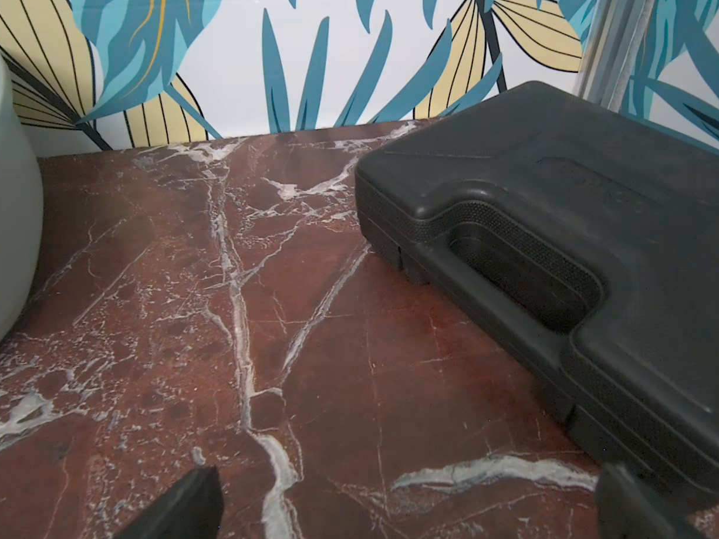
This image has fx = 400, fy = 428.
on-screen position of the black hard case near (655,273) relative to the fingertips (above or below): above
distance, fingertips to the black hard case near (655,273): 14.8 cm
